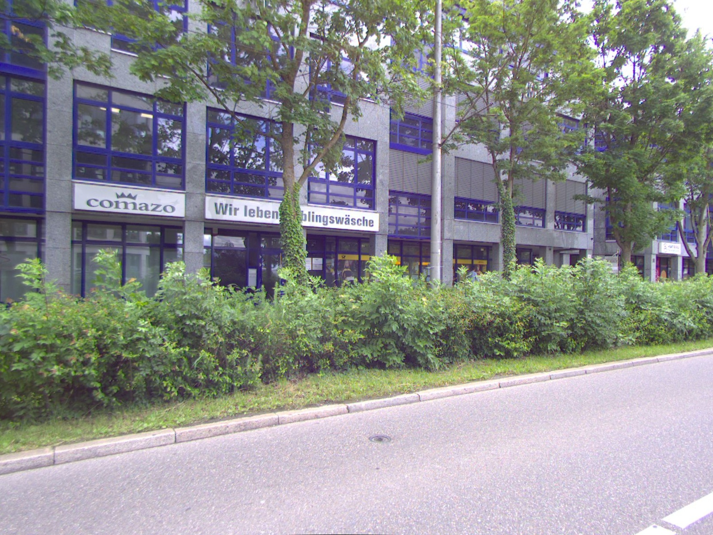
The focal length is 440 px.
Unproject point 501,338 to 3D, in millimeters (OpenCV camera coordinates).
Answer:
(2481, 1164, 7570)

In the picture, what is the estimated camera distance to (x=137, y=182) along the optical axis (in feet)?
43.9

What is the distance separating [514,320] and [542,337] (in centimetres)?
87

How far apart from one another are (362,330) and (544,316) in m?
3.66

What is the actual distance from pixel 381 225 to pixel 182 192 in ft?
25.9

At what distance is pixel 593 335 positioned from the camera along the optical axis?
892 cm

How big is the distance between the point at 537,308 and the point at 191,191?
36.0ft

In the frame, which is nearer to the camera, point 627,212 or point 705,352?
point 705,352

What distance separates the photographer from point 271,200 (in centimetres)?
1544

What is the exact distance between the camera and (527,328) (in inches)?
317

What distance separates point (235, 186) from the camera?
1507 cm

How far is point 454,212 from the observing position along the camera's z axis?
20.9 m

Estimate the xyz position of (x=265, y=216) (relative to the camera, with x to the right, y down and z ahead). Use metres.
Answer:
(-3.20, -1.71, 15.32)

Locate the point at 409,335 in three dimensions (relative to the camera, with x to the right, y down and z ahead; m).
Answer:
(0.79, 0.97, 6.59)

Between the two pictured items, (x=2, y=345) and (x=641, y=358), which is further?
(x=641, y=358)

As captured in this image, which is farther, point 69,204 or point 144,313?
point 69,204

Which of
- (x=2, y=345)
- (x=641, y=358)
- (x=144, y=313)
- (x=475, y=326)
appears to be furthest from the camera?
(x=641, y=358)

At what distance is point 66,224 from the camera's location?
14.7 m

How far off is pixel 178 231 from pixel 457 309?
41.8 feet

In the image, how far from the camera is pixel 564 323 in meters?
8.66

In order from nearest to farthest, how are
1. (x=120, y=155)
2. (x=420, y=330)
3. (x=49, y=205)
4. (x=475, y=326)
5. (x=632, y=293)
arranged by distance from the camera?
1. (x=420, y=330)
2. (x=475, y=326)
3. (x=632, y=293)
4. (x=49, y=205)
5. (x=120, y=155)

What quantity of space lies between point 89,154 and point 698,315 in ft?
55.9

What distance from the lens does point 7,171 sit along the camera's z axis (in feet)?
39.6
